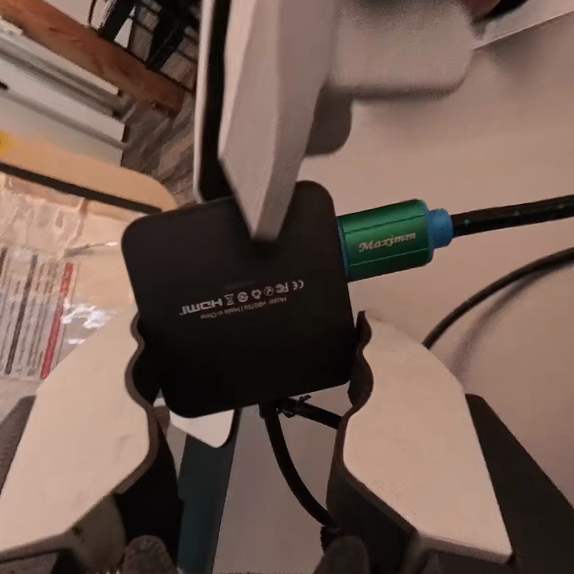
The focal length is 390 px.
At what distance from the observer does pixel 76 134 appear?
12.540ft

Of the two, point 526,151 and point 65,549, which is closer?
point 65,549

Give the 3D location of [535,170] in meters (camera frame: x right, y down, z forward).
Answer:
(0.166, -0.075, 0.294)

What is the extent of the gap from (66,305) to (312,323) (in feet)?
1.114

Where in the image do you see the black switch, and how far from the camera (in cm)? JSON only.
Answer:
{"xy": [239, 297], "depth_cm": 11.2}

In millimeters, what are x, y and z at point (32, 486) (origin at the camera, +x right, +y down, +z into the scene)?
(-45, 35, 60)

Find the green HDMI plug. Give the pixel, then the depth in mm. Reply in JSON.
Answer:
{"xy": [388, 238], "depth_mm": 117}

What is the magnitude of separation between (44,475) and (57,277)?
35.9 cm

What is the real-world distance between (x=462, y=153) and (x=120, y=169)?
32.0 centimetres

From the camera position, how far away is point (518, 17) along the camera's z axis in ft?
1.116

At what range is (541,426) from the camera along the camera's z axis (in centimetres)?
24.0

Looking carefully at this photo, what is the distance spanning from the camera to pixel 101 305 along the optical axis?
37.9 cm

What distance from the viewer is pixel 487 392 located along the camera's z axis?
10.53 inches

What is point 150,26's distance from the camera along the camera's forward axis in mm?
2392

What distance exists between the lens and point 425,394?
0.091 m

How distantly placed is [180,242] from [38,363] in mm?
333

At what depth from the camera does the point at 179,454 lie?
1.726 feet
